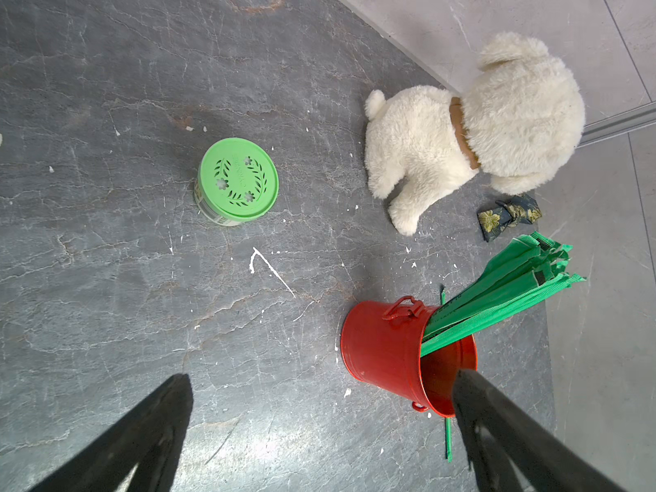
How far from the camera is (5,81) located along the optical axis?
19.2 centimetres

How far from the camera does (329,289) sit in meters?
0.331

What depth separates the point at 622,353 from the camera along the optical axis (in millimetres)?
639

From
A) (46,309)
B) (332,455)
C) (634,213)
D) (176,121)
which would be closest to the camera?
(46,309)

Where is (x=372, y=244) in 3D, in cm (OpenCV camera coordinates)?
(6.0, -0.2, 37.9)

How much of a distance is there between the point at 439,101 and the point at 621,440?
2.676ft

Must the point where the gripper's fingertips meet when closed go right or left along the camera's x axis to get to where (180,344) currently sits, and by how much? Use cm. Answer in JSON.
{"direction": "left", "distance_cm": 12.6}

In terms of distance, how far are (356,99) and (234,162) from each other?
24.0cm

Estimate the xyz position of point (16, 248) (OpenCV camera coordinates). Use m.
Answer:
(-0.217, 0.002, 0.188)

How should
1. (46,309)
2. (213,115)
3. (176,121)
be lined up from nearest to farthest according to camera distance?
(46,309)
(176,121)
(213,115)

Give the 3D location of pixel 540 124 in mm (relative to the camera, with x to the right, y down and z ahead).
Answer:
(205, -111, 265)

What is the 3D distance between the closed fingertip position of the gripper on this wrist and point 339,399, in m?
0.256

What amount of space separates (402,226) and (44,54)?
0.395m

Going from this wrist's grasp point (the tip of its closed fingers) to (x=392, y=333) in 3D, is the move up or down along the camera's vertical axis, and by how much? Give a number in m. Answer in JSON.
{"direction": "down", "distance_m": 0.032}

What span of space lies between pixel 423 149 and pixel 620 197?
677 millimetres

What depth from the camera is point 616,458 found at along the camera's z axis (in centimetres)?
63.0

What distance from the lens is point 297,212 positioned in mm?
317

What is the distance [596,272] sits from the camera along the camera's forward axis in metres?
0.686

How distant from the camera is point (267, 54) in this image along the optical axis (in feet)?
1.037

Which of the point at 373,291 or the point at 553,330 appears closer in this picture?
the point at 373,291

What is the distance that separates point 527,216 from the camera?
23.57 inches

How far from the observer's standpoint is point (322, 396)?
1.021 feet

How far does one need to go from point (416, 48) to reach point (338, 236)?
39.3 cm

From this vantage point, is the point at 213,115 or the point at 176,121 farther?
the point at 213,115

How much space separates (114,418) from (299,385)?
159 millimetres

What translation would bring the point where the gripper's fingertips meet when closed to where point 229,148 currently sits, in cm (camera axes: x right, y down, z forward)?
(-8.1, -12.4, 13.1)

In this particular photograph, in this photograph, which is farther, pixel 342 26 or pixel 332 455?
pixel 342 26
